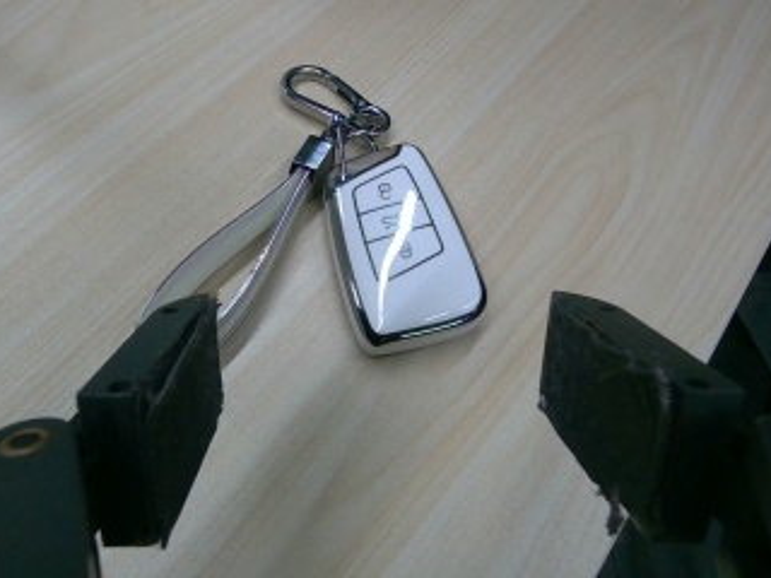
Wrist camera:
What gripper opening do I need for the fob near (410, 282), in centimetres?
About 3.9 centimetres.
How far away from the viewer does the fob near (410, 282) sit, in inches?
About 6.1 inches.
